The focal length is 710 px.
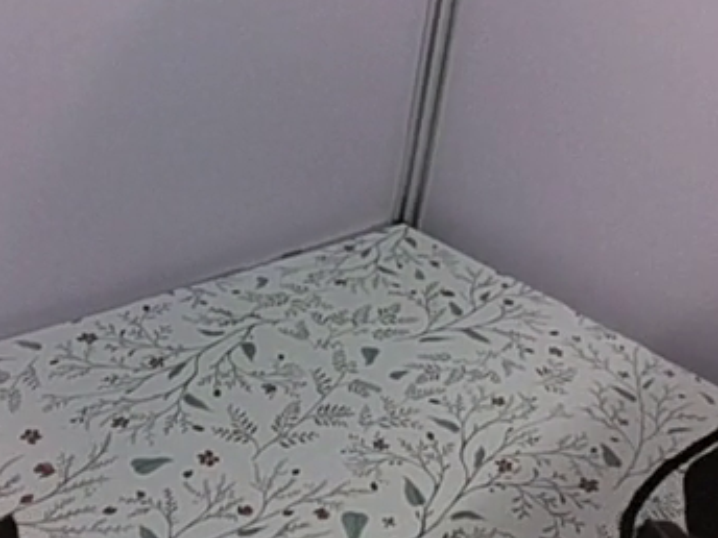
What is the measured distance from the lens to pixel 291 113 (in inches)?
31.40

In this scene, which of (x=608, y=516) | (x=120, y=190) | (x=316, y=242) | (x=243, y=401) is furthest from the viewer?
(x=316, y=242)

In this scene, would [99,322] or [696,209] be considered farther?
[696,209]

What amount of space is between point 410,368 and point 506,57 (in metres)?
0.439

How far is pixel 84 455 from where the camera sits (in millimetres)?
508

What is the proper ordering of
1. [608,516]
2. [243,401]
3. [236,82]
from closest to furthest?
[608,516] < [243,401] < [236,82]

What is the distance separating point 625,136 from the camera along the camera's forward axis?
801mm

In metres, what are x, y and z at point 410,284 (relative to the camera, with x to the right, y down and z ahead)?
(0.060, 0.019, 0.839)

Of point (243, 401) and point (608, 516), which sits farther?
point (243, 401)

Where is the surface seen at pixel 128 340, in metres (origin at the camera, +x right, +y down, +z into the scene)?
(-0.218, 0.070, 0.650)

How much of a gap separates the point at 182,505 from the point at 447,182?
25.31 inches

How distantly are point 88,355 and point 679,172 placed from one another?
2.179 feet

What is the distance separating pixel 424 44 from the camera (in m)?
0.926

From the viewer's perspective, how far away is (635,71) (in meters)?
0.770

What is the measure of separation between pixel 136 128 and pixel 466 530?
0.464 meters

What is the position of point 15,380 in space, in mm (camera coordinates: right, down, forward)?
(-297, 102, 567)

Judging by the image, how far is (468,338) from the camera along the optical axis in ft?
2.474

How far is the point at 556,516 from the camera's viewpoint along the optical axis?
0.531 m

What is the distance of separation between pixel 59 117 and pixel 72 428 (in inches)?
10.67

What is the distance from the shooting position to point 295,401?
0.615 m

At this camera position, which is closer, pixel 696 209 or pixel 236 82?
pixel 236 82

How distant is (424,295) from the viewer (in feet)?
2.707

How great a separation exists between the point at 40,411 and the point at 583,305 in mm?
662
